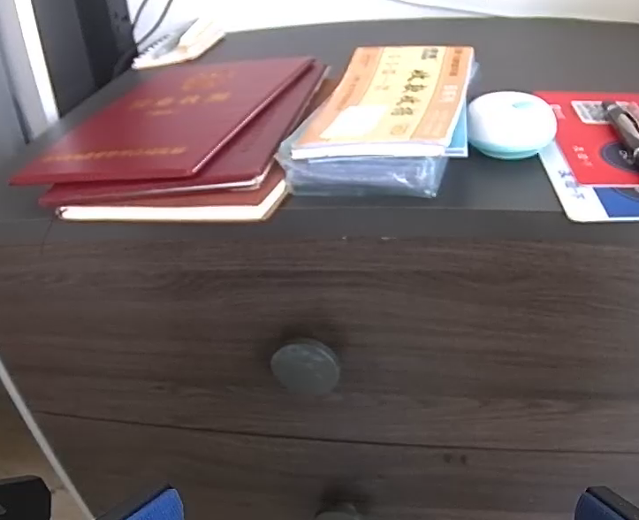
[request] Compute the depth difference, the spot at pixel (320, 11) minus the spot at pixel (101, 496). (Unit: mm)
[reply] Roughly 154 millimetres farther from the camera.
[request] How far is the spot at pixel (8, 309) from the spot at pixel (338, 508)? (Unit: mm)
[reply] Around 306 millimetres.
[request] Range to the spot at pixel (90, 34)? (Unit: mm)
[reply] 715 millimetres.
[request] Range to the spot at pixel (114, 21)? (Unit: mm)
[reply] Close to 711 millimetres.
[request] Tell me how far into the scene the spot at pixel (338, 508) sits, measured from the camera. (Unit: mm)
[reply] It's about 503 millimetres away.
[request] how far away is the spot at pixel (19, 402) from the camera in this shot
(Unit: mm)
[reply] 535 millimetres.
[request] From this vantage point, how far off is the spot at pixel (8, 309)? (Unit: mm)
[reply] About 467 millimetres from the camera.
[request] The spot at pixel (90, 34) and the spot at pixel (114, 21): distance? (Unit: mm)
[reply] Looks like 33 millimetres.
